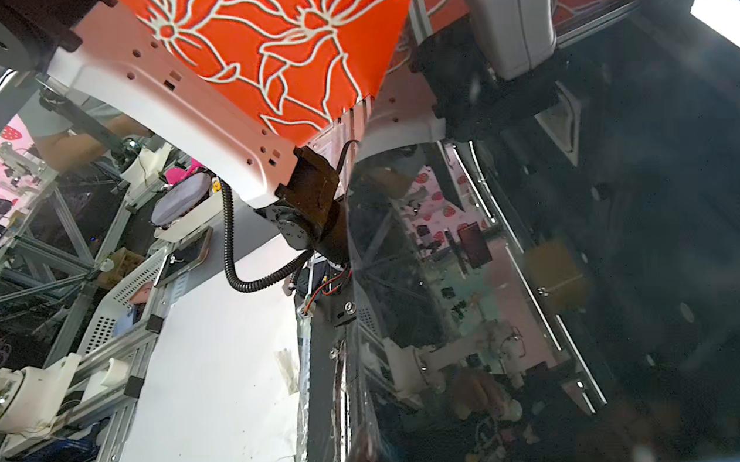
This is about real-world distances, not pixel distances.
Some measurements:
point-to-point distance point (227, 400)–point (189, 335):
18.8 cm
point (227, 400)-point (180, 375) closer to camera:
point (227, 400)
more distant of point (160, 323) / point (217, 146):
point (160, 323)
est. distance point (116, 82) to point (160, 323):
55.9 cm
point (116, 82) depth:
32.2 cm
